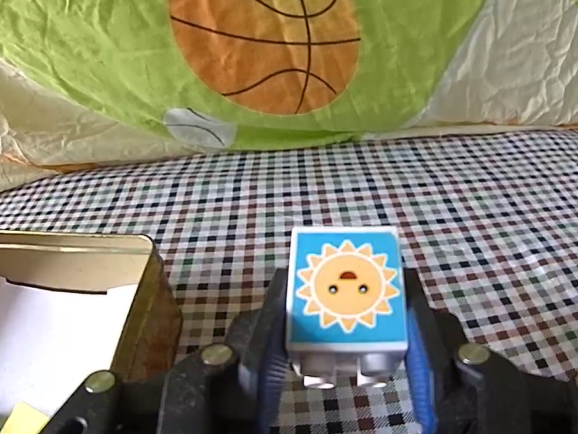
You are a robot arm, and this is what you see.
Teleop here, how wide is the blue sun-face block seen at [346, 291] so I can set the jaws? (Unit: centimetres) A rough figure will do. 3 cm
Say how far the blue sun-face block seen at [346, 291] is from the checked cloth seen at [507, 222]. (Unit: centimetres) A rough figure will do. 22 cm
